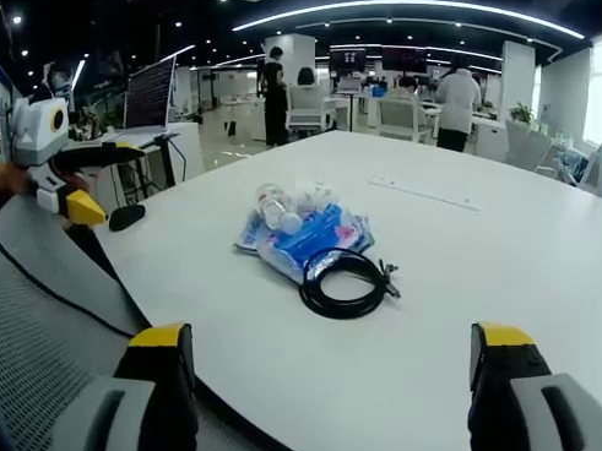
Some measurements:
<question>Which of these is closer to the viewer: point column 422, row 425 or the blue-and-white plastic packet at column 304, row 238?
a) point column 422, row 425
b) the blue-and-white plastic packet at column 304, row 238</question>
<answer>a) point column 422, row 425</answer>
<question>How far back from the lens is the white oval table at column 546, row 282?
a) 44 cm
b) 17 cm
c) 10 cm
d) 27 cm</question>
<answer>d) 27 cm</answer>
<question>distance camera point column 415, row 135
a) 141 cm
b) 231 cm</question>
<answer>b) 231 cm</answer>
<question>How far is point column 270, row 306 from me, looking through this camera?
a) 20 cm
b) 13 cm
c) 31 cm</question>
<answer>c) 31 cm</answer>
<question>Tell me the distance from the viewpoint to point column 378, row 342.
a) 16 cm
b) 25 cm</question>
<answer>b) 25 cm</answer>
<question>Is the distance from the camera to point column 399, row 23 greater than the distance to point column 527, row 121?
a) No
b) Yes</question>
<answer>b) Yes</answer>
<question>How far from the white oval table at column 546, row 282 is the blue-and-white plastic packet at column 304, row 238?
a) 61 cm
b) 41 cm</question>
<answer>b) 41 cm</answer>
<question>Check whether the distance from the camera to point column 195, row 39 is below 300 cm.
a) Yes
b) No</question>
<answer>b) No</answer>
